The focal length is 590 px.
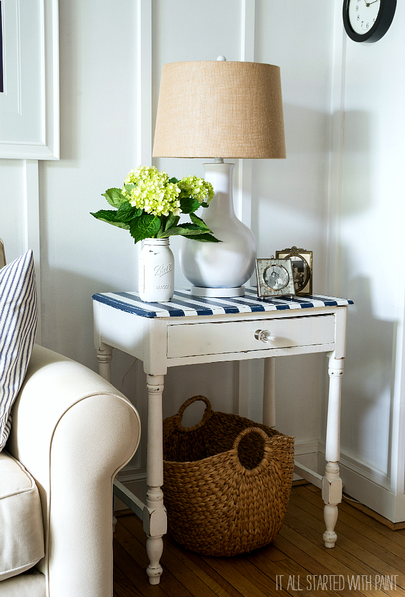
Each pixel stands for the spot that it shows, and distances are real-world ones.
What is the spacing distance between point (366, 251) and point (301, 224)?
0.88 ft

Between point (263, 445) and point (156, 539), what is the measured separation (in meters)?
0.44

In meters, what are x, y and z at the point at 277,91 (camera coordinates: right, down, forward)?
(0.21, -0.57, 1.63)

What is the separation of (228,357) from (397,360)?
2.10 ft

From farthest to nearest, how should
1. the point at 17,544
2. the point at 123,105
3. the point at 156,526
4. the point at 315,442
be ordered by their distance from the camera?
the point at 315,442
the point at 123,105
the point at 156,526
the point at 17,544

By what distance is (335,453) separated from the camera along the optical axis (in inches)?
68.4

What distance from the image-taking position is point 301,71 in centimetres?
209

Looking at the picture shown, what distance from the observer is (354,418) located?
2.09 metres

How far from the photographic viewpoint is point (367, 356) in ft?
6.64

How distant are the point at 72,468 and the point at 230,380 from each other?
109 centimetres

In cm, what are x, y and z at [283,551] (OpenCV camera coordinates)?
(24, 73, 171)

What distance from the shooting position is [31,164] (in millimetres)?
1717

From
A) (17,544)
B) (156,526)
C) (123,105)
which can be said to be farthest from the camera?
(123,105)

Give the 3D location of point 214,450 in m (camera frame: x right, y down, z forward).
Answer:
(0.04, 0.49, 1.89)

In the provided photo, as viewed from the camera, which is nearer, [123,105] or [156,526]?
[156,526]

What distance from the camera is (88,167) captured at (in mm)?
1810

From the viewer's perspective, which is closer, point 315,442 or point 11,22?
point 11,22

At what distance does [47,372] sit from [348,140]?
4.54 ft

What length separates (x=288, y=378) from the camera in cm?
220

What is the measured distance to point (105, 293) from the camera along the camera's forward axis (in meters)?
1.76

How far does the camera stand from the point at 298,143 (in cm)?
211

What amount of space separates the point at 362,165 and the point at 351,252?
0.99 feet

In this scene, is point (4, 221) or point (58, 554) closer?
point (58, 554)
